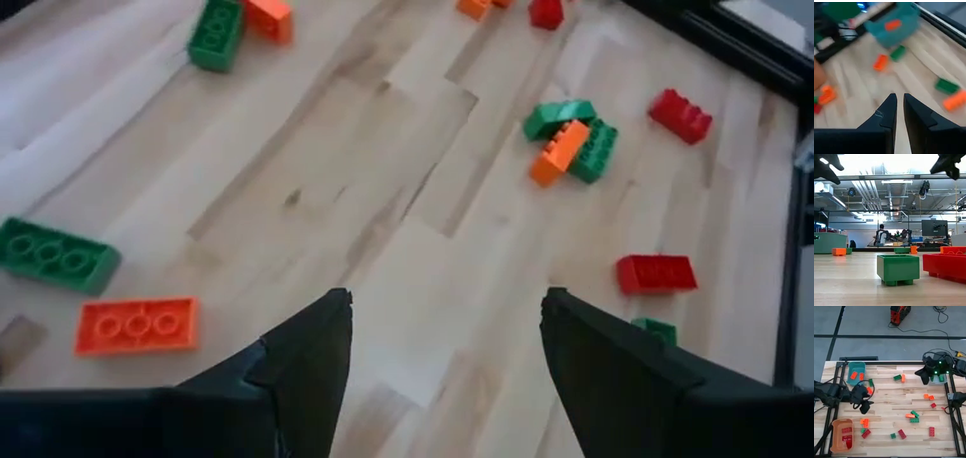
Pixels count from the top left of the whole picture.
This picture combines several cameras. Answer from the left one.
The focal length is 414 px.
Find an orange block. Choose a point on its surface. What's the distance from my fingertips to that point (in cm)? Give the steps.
Where the fingertips would meet: at (448, 306), depth ≈ 11.0 cm
Orange block: at (135, 324), depth ≈ 25.7 cm
Ahead = object depth − fingertip depth = 25.7 − 11.0 = 14.7 cm
Right of the fingertips ≈ -18.4 cm
Down from the fingertips ≈ 3.8 cm
Distance = √(ahead² + right² + down²) = √(14.7² + (-18.4)² + 3.8²) = 23.9 cm
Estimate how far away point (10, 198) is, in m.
0.285
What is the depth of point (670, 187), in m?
0.433
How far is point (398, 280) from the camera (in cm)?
32.8
